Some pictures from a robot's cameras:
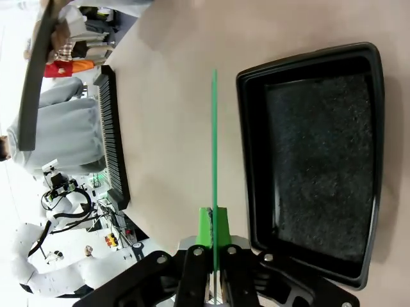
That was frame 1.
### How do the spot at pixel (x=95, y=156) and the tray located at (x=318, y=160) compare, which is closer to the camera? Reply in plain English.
Between the spot at pixel (x=95, y=156) and the tray located at (x=318, y=160), the one closer to the camera is the tray located at (x=318, y=160).

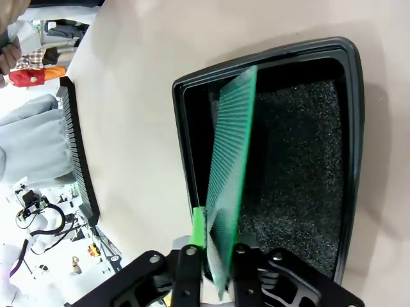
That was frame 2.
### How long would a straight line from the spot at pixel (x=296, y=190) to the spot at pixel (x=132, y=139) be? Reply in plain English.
A straight line from the spot at pixel (x=296, y=190) to the spot at pixel (x=132, y=139) would be 26.6 centimeters long.

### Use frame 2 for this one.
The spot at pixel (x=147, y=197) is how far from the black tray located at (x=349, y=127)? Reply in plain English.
The Euclidean distance from the black tray located at (x=349, y=127) to the spot at pixel (x=147, y=197) measures 31.0 centimeters.

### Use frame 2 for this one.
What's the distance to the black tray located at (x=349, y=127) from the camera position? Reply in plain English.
Seen from the camera, the black tray located at (x=349, y=127) lies at a depth of 9.0 centimeters.

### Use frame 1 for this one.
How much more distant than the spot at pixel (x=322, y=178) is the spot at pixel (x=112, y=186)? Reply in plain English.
The spot at pixel (x=112, y=186) is more remote from the camera than the spot at pixel (x=322, y=178) by 68.3 centimeters.

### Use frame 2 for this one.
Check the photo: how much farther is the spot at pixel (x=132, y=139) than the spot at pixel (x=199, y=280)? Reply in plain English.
Along the depth axis, the spot at pixel (x=132, y=139) lies beyond the spot at pixel (x=199, y=280) by 25.7 centimeters.

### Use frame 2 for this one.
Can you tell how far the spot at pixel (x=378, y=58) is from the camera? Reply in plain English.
The estimated depth of the spot at pixel (x=378, y=58) from the camera is 9.1 centimeters.

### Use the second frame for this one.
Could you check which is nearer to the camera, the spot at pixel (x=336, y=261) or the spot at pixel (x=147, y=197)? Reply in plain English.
In the depth comparison of the spot at pixel (x=336, y=261) and the spot at pixel (x=147, y=197), the closer one is the spot at pixel (x=336, y=261).

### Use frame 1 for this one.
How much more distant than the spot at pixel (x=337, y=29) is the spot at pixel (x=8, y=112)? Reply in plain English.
The depth of the spot at pixel (x=8, y=112) exceeds that of the spot at pixel (x=337, y=29) by 313.7 centimeters.

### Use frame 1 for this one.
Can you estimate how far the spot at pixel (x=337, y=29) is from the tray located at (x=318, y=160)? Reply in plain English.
The distance separating the tray located at (x=318, y=160) and the spot at pixel (x=337, y=29) is roughly 11.6 centimeters.

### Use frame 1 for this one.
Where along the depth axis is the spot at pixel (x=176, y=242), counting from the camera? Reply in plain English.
The spot at pixel (x=176, y=242) sits 49.9 centimeters from the camera.

